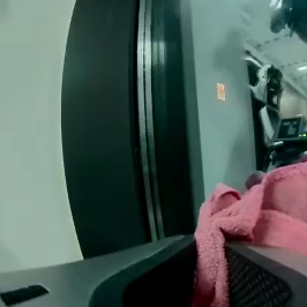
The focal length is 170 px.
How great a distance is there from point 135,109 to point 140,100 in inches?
0.70

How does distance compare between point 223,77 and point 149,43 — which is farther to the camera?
point 223,77

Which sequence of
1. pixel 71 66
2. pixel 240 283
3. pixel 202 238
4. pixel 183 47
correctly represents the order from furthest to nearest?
pixel 183 47 → pixel 71 66 → pixel 202 238 → pixel 240 283

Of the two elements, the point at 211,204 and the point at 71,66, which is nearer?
the point at 211,204

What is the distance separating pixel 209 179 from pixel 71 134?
0.24 m

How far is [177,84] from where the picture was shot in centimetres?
28.4

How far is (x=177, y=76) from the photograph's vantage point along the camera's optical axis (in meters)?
0.28

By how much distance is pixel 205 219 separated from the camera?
106 millimetres

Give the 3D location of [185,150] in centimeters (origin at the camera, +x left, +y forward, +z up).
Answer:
(-5.1, 28.7, 0.5)

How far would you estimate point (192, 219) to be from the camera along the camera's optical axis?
0.28 metres

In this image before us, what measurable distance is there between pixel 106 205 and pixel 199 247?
0.498 ft

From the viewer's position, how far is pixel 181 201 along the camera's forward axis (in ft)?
0.91

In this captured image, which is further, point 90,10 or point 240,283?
point 90,10

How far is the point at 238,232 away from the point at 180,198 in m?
0.19

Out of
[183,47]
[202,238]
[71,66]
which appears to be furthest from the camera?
[183,47]

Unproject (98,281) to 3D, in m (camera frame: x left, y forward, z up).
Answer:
(0.024, 0.060, -0.047)

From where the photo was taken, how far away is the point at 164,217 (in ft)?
0.86

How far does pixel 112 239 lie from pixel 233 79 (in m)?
0.43

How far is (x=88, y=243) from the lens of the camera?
0.21 m

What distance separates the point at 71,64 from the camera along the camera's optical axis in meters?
0.22

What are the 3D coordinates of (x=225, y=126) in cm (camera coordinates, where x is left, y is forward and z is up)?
(-15.8, 36.5, 6.2)

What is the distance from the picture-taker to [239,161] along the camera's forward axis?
1.306 feet

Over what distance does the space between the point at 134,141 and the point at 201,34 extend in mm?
274
